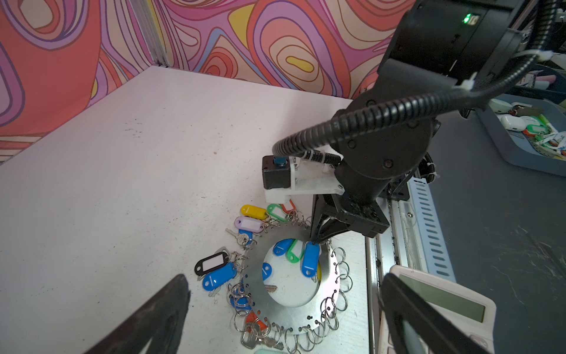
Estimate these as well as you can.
Please say whether the blue tag at (223, 274) appears left or right of the blue-tagged key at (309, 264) in the photo. -> left
On screen, is the blue tag at (223, 274) positioned down or up compared with the yellow tag at (258, 213)? -> down
To widen the gripper's gap from the yellow tag at (258, 213), is a move to the left or to the right needed? -> right
